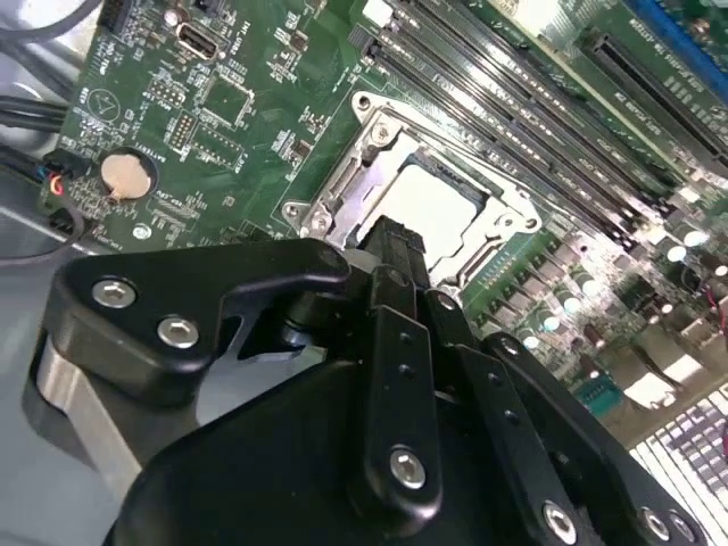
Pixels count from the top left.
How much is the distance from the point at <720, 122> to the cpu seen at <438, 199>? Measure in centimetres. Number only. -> 12.4
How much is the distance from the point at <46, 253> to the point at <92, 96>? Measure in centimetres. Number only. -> 6.6
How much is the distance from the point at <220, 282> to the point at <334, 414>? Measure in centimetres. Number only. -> 3.4
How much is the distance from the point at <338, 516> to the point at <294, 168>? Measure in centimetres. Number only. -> 15.8
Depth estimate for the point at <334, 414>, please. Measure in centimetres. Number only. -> 7.7
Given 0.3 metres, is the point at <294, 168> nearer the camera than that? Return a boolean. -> True
